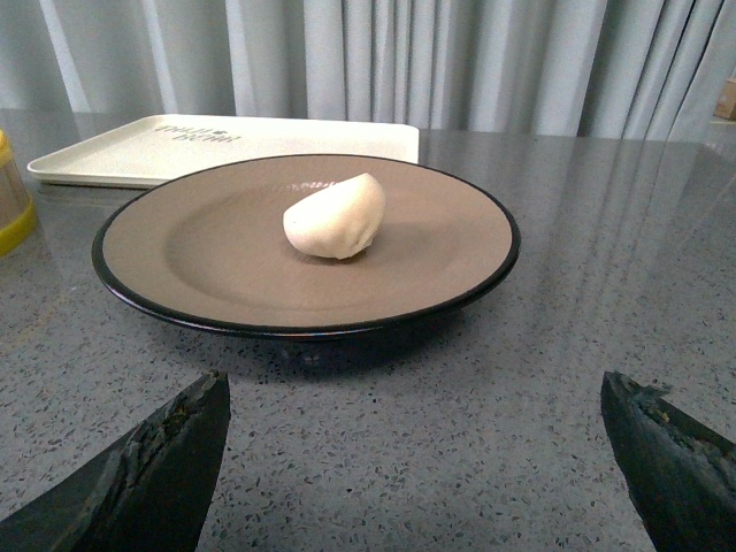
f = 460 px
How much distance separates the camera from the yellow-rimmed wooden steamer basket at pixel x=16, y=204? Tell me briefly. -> Roughly 33.0 centimetres from the viewpoint.
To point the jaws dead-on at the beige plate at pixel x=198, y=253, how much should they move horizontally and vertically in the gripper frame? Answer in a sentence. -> It's 10.6 centimetres to the left and 4.7 centimetres down.
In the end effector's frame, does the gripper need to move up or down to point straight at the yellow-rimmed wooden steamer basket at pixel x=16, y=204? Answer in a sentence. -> It's down in the gripper's frame.
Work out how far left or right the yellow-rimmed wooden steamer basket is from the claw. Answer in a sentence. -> My estimate is 26.5 centimetres to the left.
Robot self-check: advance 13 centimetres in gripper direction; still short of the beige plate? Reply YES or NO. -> YES.
